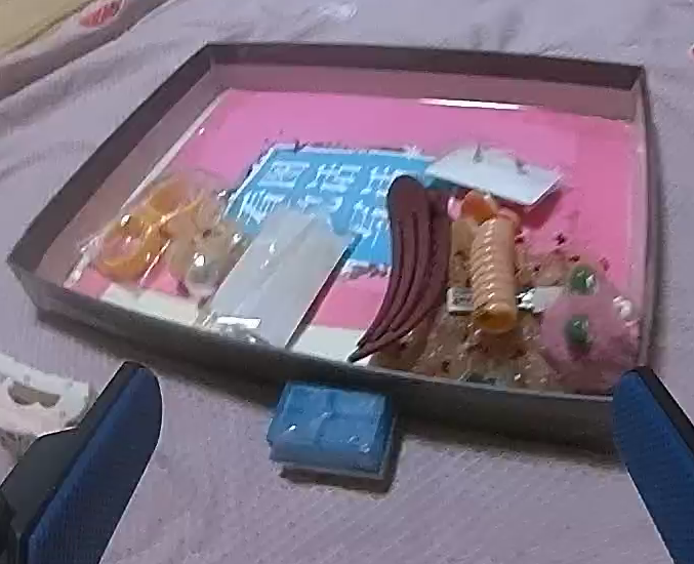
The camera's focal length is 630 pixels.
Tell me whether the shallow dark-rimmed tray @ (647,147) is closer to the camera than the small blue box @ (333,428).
no
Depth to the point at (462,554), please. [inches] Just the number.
8.1
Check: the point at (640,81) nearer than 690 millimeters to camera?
yes
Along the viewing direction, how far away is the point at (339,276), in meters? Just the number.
0.303
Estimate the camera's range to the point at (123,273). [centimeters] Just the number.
32.5
